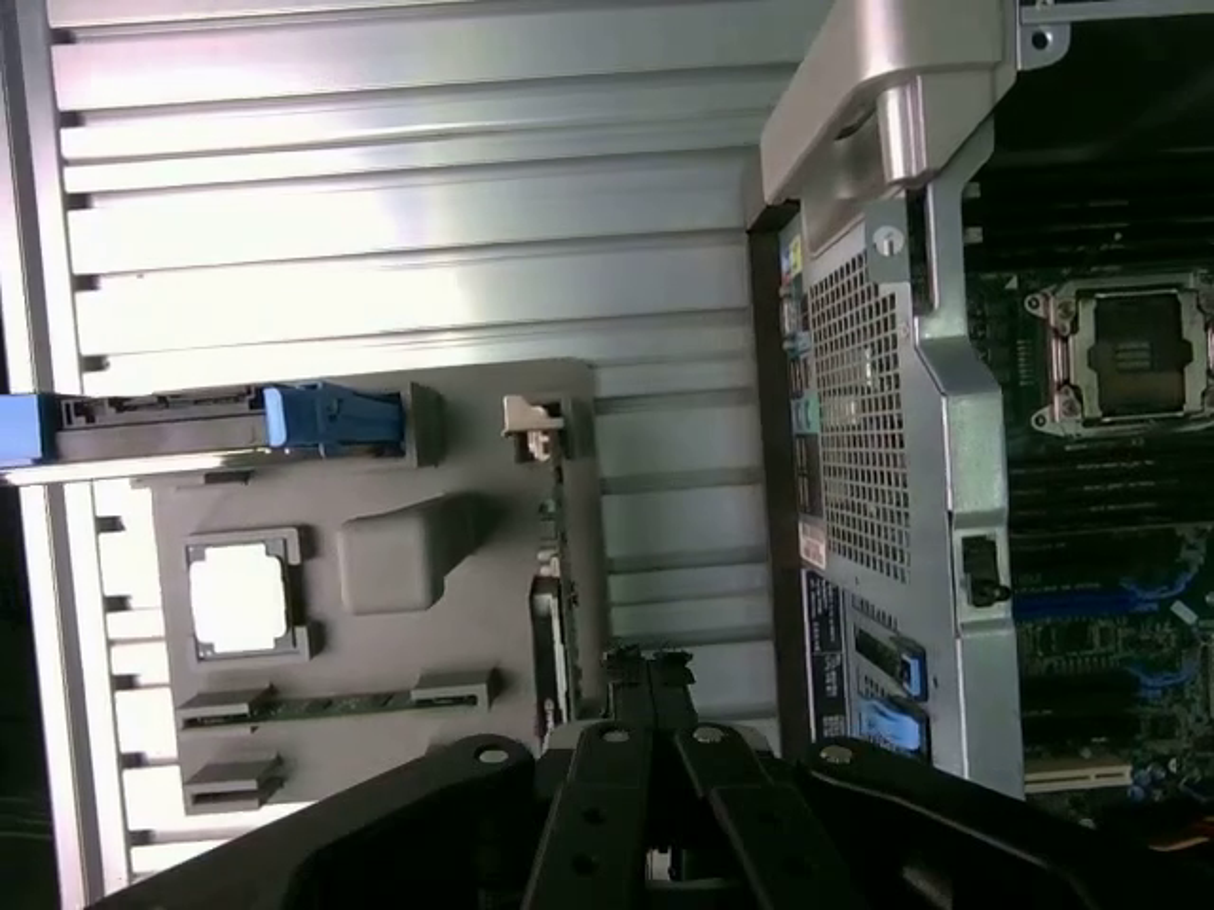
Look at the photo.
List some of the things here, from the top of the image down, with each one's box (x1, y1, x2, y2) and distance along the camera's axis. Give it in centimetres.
1. silver computer case: [761, 0, 1214, 794], 21.5 cm
2. gray foam tray: [152, 360, 607, 802], 36.5 cm
3. computer processor: [184, 527, 319, 669], 34.7 cm

